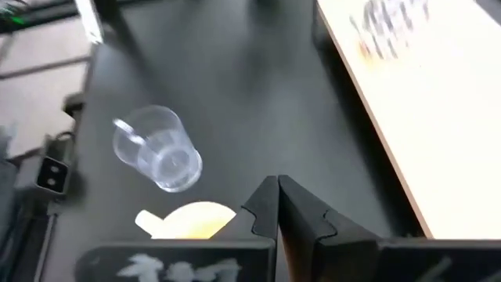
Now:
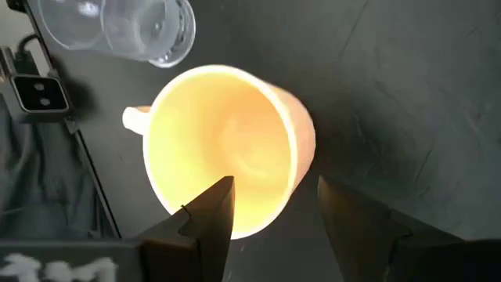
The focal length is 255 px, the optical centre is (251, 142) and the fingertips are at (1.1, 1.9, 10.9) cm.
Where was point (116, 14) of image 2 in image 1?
[149, 147]
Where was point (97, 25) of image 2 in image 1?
[138, 150]
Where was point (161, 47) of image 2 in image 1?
[171, 177]
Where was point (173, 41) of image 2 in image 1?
[182, 177]
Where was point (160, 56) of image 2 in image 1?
[166, 182]
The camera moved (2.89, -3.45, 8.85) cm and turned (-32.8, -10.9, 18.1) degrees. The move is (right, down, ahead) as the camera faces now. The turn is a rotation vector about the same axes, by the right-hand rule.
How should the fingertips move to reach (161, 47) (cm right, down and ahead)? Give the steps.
Same point in image 1: (171, 177)
Lens distortion: small
Without the rotation = (171, 177) rotated by (32.8, 10.9, -18.1) degrees = (210, 44)
Shift in x = 210 - 161 = 49 px
Pixels from centre = 210 - 251 = -41 px
Depth = (focal length * move right - pixels from centre * move ahead) / shift = (255 * 2.89 - (-41) * 8.85) / 49 = (736.95 - (-362.85)) / 49 = 1099.8 / 49 = 22.4 cm
Right of the camera = (x - centre x) * depth / focal length = (161 - 251) * 22.4 / 255 = -7.9 cm
Down from the camera = (y - centre y) * depth / focal length = (47 - 142) * 22.4 / 255 = -8.3 cm
Offset = (right, down, depth) - fingertips = (-7.9, -8.3, 22.4) - (1.1, 1.9, 10.9) = (-9.0, -10.2, 11.5) cm
Between the fingers? no
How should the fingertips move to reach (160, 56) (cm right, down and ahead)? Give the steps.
Same point in image 1: (166, 182)
Lens distortion: small
Without the rotation = (166, 182) rotated by (32.8, 10.9, -18.1) degrees = (208, 51)
Shift in x = 208 - 160 = 48 px
Pixels from centre = 208 - 251 = -43 px
Depth = (focal length * move right - pixels from centre * move ahead) / shift = (255 * 2.89 - (-43) * 8.85) / 48 = (736.95 - (-380.55)) / 48 = 1117.5 / 48 = 23.3 cm
Right of the camera = (x - centre x) * depth / focal length = (160 - 251) * 23.3 / 255 = -8.3 cm
Down from the camera = (y - centre y) * depth / focal length = (56 - 142) * 23.3 / 255 = -7.9 cm
Offset = (right, down, depth) - fingertips = (-8.3, -7.9, 23.3) - (1.1, 1.9, 10.9) = (-9.4, -9.8, 12.4) cm
Between the fingers? no
